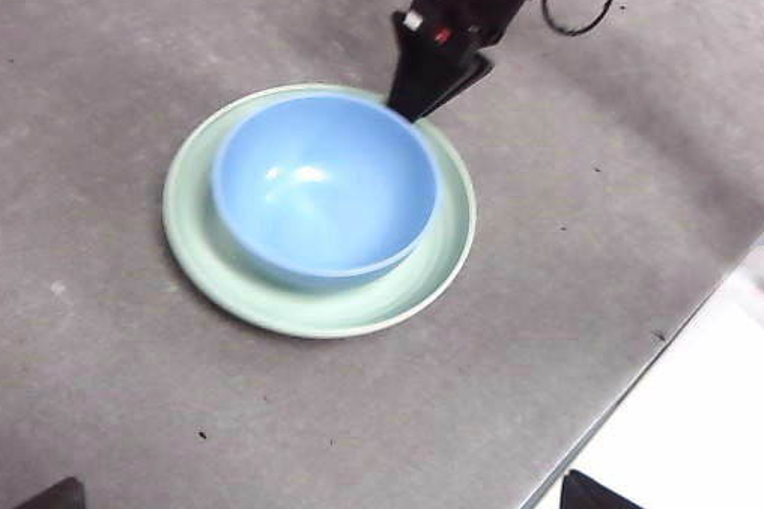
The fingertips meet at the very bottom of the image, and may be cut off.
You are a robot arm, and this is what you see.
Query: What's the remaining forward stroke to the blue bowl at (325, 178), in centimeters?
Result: 40.9 centimeters
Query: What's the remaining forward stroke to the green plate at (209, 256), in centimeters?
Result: 33.0 centimeters
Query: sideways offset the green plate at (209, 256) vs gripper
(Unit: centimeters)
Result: 7.7 centimeters left
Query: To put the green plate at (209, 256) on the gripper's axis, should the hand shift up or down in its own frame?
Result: down
